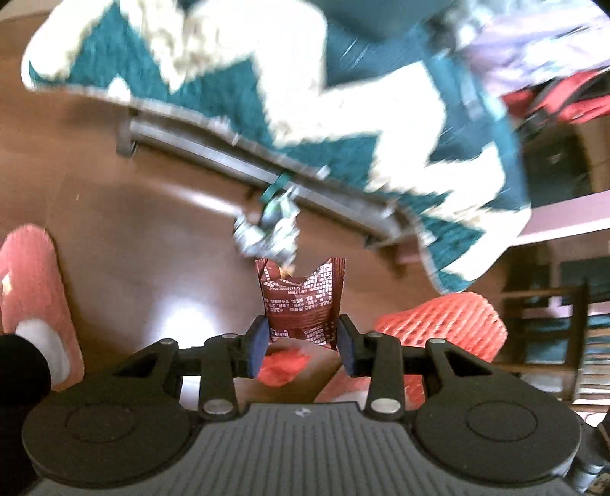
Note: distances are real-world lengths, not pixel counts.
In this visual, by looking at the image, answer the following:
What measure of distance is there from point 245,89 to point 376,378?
0.819 ft

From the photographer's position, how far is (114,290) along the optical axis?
15.49 inches

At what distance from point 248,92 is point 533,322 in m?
1.73

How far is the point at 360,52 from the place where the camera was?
17.9 cm

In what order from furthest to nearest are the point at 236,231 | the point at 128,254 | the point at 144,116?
the point at 236,231 > the point at 128,254 > the point at 144,116

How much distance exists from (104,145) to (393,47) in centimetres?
48.5

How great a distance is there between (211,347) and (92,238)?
1.431 feet

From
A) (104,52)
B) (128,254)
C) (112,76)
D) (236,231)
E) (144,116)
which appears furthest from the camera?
(236,231)

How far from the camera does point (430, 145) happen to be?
25.8 centimetres

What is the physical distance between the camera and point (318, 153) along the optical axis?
30.5cm

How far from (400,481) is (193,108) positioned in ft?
1.09

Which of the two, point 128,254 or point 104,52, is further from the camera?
point 128,254

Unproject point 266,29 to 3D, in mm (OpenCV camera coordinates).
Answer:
(-28, -169, 163)

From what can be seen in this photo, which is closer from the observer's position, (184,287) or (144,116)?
(144,116)

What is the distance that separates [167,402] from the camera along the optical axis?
0.06 m

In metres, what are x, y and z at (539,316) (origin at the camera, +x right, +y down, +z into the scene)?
(1.312, 0.341, 1.160)

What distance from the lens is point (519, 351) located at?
1.20m

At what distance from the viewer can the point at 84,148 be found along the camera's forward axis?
1.233 feet

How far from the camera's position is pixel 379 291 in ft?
2.22

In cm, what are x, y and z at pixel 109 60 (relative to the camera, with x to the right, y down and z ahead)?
(-18.9, -18.9, 17.9)

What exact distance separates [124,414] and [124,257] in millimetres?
441

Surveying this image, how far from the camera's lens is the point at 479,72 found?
31.2 centimetres

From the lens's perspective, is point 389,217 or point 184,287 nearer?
point 184,287
